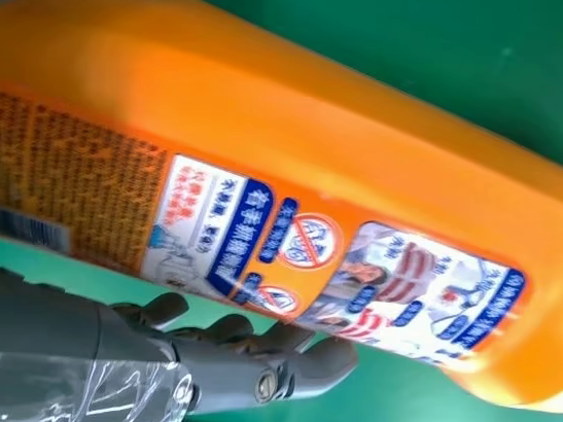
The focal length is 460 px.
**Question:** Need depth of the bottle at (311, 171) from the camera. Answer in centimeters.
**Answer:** 11.8 centimetres.

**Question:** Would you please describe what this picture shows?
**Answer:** A large orange bottle with a printed label lies on a green surface, with grey robotic fingers beside it at the lower left.

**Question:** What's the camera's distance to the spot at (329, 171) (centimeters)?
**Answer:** 11.9 centimetres.

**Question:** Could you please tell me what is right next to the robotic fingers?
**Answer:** An orange bottle

